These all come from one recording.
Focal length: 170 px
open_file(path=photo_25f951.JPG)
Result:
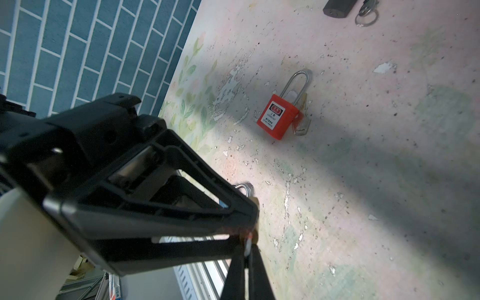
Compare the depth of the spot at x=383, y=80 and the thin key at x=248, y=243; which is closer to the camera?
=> the thin key at x=248, y=243
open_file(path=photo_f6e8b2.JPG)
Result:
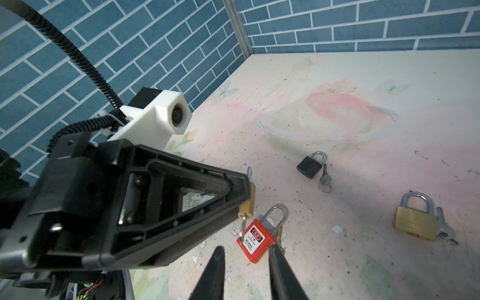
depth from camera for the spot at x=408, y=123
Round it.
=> 0.28 m
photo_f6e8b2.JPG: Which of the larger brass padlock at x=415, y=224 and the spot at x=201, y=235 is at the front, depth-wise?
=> the spot at x=201, y=235
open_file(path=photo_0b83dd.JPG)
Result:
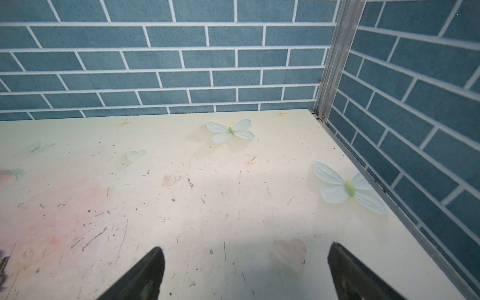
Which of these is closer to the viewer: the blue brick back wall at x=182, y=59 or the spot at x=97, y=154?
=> the spot at x=97, y=154
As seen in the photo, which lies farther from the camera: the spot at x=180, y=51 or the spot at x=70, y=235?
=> the spot at x=180, y=51
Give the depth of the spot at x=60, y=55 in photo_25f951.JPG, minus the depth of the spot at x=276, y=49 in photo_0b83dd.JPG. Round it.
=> 0.06 m
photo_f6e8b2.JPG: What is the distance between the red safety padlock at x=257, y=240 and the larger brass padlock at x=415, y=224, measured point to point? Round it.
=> 0.20 m
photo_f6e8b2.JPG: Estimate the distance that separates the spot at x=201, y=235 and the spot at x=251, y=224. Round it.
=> 0.17 m
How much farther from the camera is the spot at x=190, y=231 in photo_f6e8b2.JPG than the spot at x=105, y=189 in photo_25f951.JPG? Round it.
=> 0.03 m
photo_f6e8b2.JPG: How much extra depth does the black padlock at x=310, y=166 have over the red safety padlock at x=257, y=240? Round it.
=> 0.04 m
